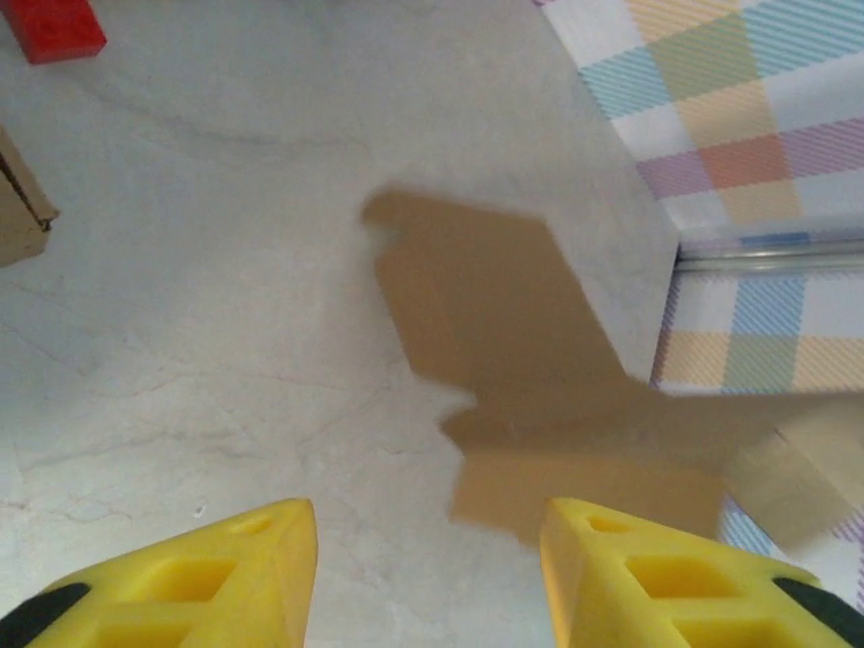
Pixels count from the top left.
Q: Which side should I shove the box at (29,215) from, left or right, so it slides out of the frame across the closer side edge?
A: right
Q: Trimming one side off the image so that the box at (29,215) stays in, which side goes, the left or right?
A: right
